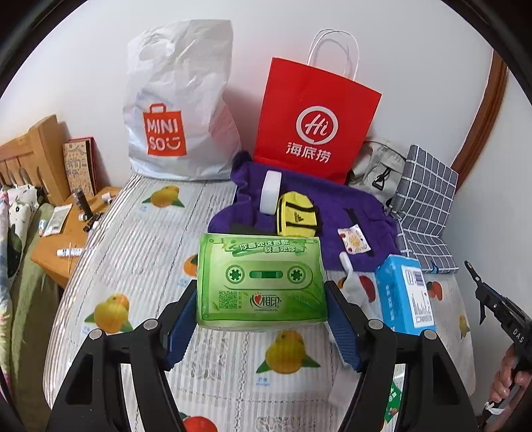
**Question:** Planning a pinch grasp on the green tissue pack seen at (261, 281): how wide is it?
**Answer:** 68 mm

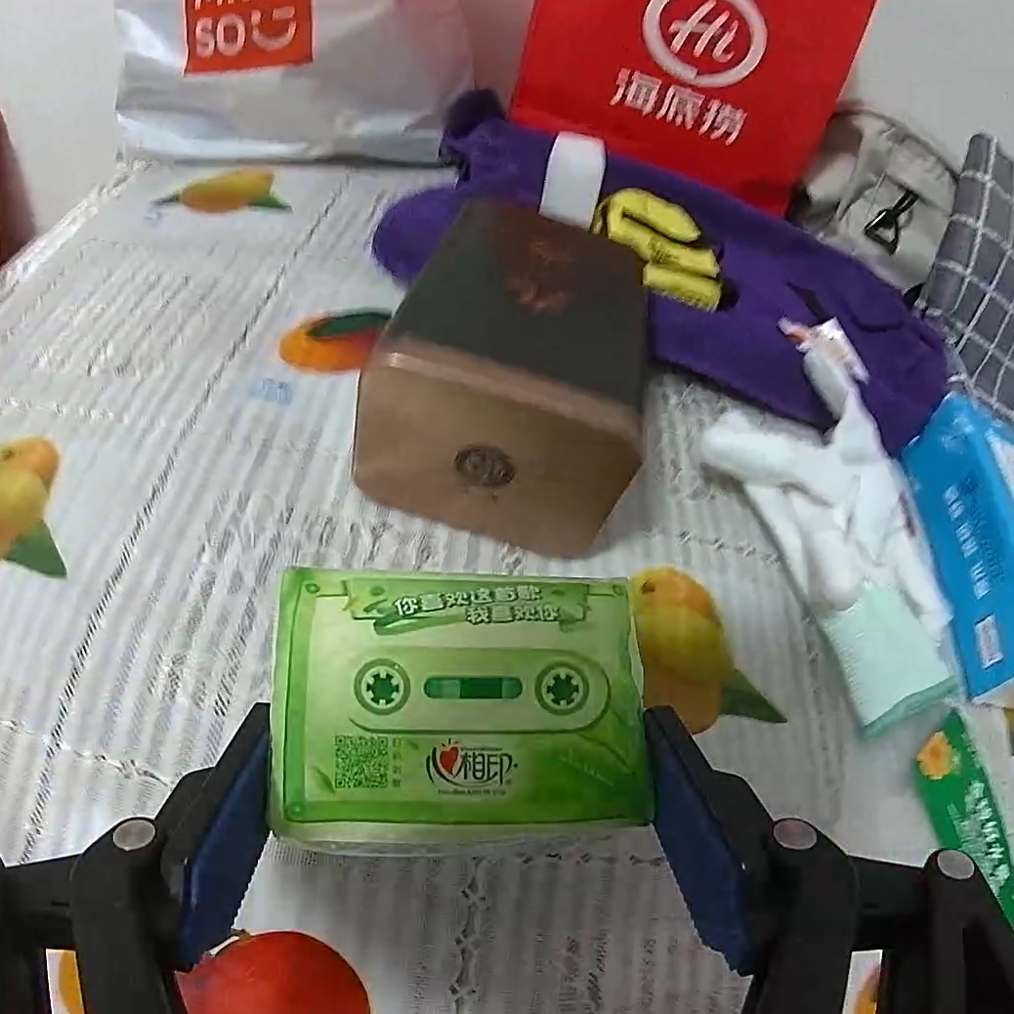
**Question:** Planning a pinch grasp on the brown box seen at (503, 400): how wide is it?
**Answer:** 74 mm

